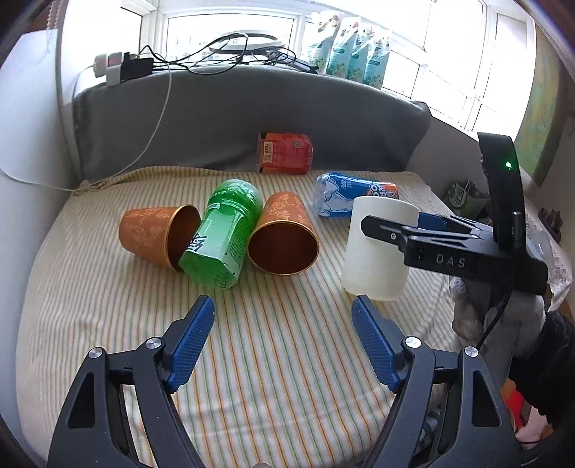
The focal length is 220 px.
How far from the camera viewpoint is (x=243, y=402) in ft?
0.468

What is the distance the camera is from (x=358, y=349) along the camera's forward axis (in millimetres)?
188

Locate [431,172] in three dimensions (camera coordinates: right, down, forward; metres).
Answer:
(0.480, -0.220, 0.580)

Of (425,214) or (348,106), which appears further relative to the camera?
(348,106)

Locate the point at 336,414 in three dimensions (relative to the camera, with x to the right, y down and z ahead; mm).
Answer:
(45, 148, 142)

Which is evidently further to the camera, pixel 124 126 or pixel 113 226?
pixel 124 126

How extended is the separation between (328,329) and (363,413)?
0.093m

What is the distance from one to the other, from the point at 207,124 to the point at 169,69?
143mm

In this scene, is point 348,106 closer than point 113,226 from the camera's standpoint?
No

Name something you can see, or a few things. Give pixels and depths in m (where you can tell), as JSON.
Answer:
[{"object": "green bottle", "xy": [223, 234], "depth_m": 0.201}, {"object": "cup", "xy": [377, 252], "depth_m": 0.184}, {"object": "power strip", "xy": [122, 67]}]

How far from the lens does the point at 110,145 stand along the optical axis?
0.306 meters

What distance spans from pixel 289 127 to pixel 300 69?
14.4 cm

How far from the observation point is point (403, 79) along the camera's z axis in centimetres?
101.4

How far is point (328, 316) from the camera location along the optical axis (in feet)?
0.697

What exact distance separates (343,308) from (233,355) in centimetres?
12.0

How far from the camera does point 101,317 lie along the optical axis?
0.534ft

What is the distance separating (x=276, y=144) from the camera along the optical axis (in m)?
0.365

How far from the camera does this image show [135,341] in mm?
159
